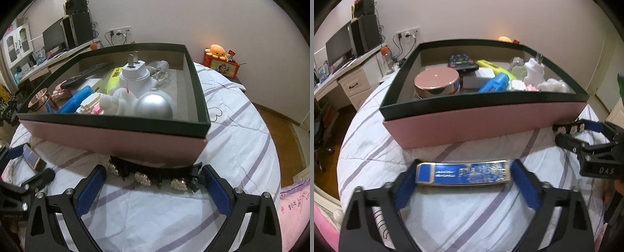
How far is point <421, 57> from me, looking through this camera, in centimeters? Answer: 23 centimetres
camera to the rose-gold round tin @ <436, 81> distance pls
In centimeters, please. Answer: 10 centimetres
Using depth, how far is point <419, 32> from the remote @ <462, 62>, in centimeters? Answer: 112 centimetres
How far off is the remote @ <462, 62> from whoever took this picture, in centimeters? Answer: 16 centimetres
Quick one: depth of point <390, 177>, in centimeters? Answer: 9 centimetres
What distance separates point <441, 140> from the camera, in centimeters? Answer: 11 centimetres
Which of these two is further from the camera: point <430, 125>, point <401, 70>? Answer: Point <401, 70>
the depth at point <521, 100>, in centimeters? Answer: 9 centimetres
